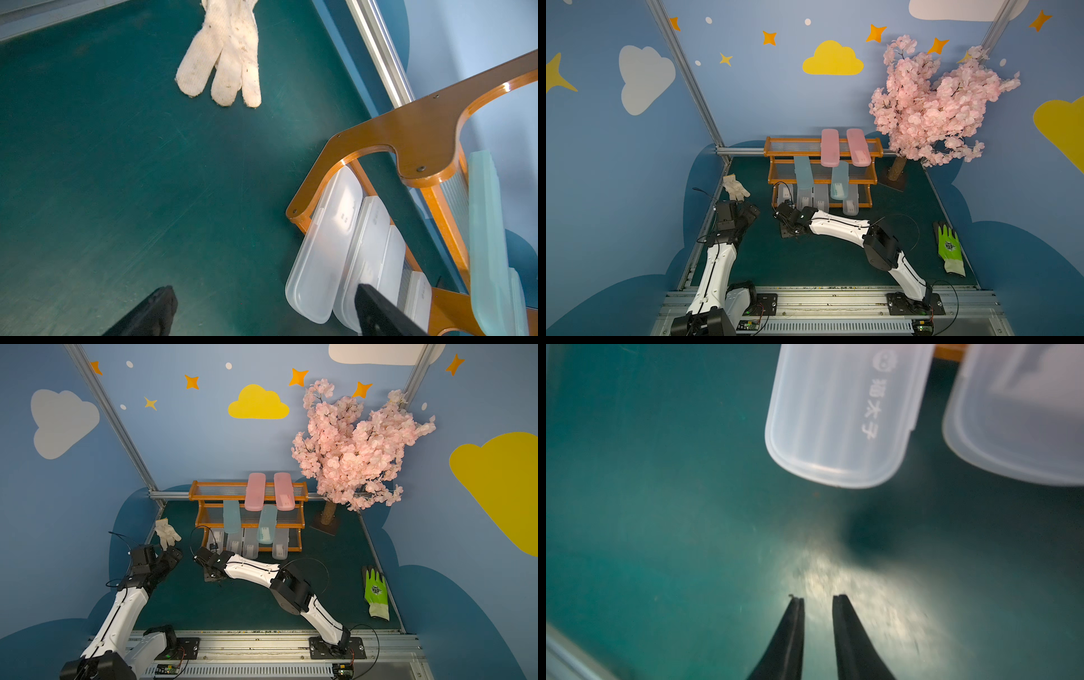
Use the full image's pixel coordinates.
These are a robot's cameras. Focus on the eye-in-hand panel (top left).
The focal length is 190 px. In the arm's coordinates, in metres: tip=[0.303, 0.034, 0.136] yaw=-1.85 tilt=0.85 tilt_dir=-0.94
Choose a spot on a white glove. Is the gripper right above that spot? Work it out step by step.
White glove: pixel (227, 57)
Where the gripper would land: (197, 251)
Gap right in the picture ~ 0.019 m
Gap up in the picture ~ 0.210 m
Picture right, in the arm's axes = (cos(yaw), sin(yaw)) = (cos(-1.85), sin(-1.85)) = (-0.276, -0.961)
Picture up, in the arm's axes = (-sin(yaw), cos(yaw)) = (0.961, -0.276)
Move = gap right * picture right + gap up * picture up = 0.019 * (-0.276, -0.961) + 0.210 * (0.961, -0.276) = (0.197, -0.076) m
Goal = tip + move = (0.303, 0.034) + (0.197, -0.076) = (0.500, -0.042) m
Distance to move = sqrt(0.197**2 + (-0.076)**2) = 0.211 m
Lined up (within 0.02 m)? 0.211 >= 0.02, so no
